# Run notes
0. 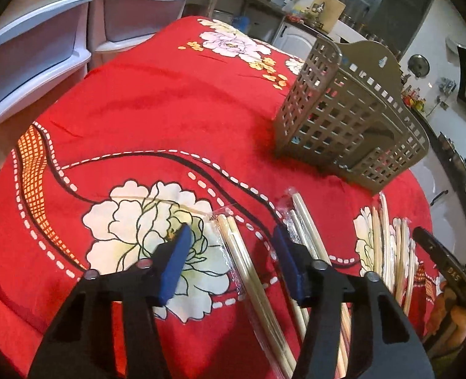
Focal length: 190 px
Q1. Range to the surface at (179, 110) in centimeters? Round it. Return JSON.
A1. {"result_cm": 17}

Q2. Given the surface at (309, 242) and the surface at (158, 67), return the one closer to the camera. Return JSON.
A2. {"result": "surface at (309, 242)"}

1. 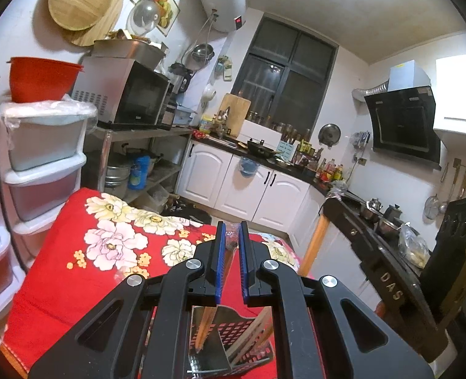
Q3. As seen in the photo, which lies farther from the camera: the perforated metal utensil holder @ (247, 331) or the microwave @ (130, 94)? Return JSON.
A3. {"result": "microwave"}

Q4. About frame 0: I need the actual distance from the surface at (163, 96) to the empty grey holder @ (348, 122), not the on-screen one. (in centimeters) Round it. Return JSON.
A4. {"result_cm": 18}

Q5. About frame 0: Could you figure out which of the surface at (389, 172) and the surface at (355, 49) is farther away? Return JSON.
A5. {"result": "surface at (389, 172)"}

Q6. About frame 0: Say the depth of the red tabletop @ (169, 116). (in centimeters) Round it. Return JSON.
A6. {"result_cm": 16}

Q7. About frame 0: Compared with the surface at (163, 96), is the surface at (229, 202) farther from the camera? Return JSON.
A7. {"result": false}

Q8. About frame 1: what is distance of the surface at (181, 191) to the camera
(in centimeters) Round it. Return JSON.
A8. {"result_cm": 187}

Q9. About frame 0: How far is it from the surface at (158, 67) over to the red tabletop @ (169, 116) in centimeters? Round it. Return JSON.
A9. {"result_cm": 11}

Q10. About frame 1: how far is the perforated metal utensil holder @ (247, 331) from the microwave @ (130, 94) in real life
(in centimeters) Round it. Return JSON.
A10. {"result_cm": 80}

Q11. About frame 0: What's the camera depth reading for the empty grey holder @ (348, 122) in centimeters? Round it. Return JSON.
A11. {"result_cm": 14}

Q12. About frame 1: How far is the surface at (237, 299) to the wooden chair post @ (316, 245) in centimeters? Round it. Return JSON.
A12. {"result_cm": 33}

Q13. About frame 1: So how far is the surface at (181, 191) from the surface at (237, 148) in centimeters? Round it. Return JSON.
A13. {"result_cm": 71}

